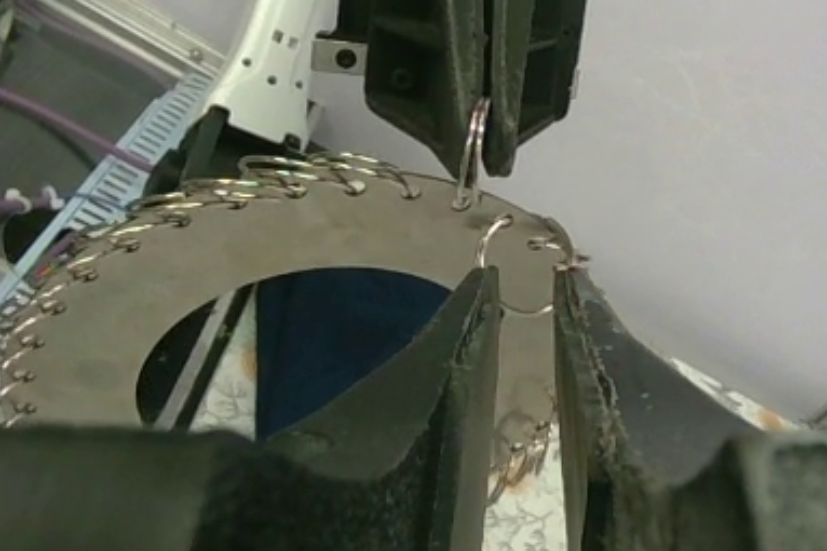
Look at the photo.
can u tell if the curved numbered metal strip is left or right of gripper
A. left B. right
A
